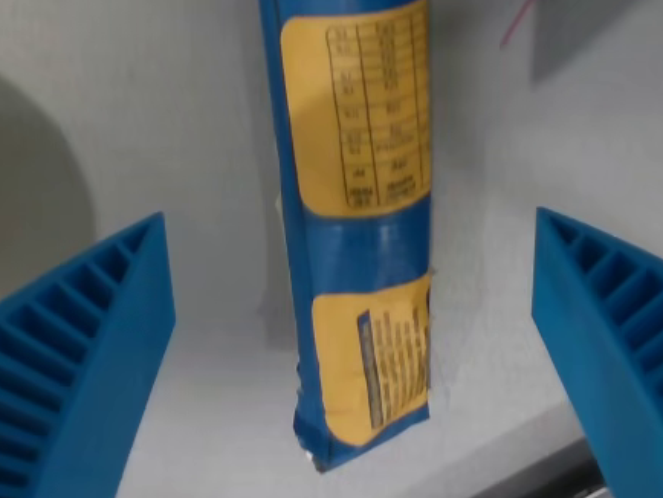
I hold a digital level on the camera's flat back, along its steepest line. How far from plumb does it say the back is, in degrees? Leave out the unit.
63

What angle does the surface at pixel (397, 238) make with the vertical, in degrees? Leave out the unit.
70

